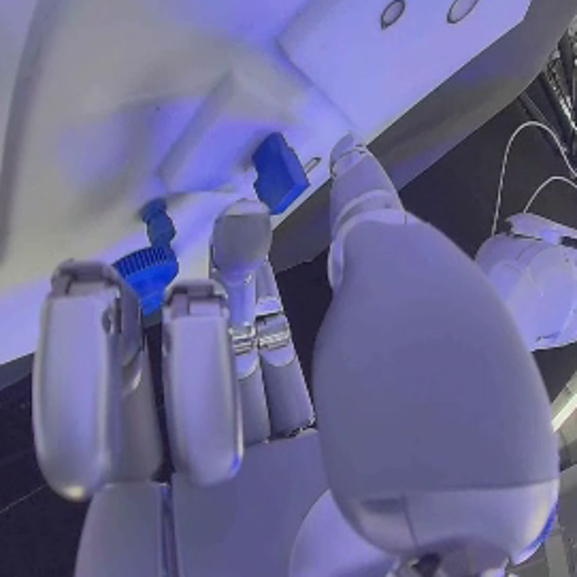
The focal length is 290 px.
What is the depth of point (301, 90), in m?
0.121
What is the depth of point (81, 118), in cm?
6.2
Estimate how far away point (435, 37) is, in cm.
12.8
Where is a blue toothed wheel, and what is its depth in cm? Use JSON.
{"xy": [145, 273], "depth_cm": 15.1}
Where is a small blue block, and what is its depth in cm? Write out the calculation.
Pixel: (279, 167)
Opposite edges: (258, 148), (295, 200)
Apparent span = sqrt((295 - 258)^2 + (200 - 148)^2) = 64 px
Physical span ≈ 2.8 cm
Depth = focal length * physical span / apparent span = 290 * 2.8 / 64 = 12.7 cm
